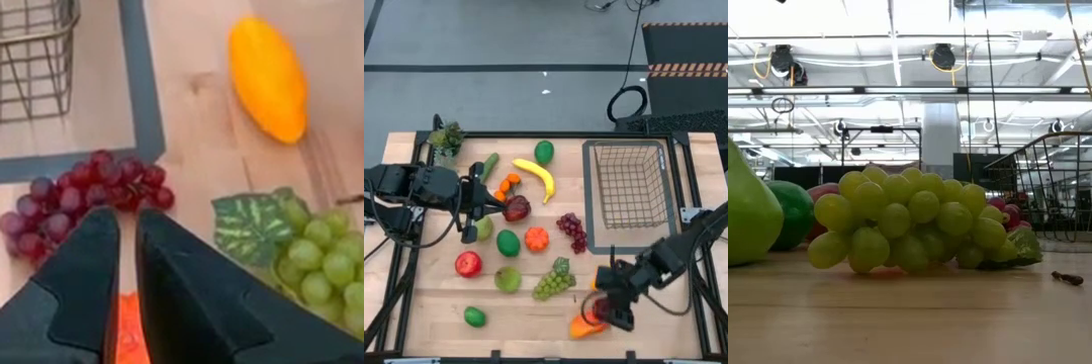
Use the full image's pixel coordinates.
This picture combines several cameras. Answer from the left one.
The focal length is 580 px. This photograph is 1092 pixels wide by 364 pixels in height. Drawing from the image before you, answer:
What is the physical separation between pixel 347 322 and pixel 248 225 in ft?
0.264

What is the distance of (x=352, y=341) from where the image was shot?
0.219 feet

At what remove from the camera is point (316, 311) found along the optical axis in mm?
390

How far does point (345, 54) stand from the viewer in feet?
1.826

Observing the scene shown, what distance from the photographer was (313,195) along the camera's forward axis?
0.469m

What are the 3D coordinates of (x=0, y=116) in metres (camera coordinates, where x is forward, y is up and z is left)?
(0.498, 0.058, 0.162)

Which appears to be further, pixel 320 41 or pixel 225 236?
pixel 320 41

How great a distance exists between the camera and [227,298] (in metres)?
0.074

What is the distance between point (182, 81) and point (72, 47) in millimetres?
116

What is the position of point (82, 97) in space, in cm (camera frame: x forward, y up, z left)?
(51.7, 7.7, 9.0)

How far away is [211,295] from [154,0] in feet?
1.827

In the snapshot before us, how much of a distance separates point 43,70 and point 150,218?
0.461 m

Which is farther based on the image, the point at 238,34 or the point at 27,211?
the point at 238,34

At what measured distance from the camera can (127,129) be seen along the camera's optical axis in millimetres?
497

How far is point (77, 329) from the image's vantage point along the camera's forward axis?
0.210 feet

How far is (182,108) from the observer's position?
0.514 m

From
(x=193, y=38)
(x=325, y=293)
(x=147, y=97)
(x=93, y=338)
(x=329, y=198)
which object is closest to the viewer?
(x=93, y=338)
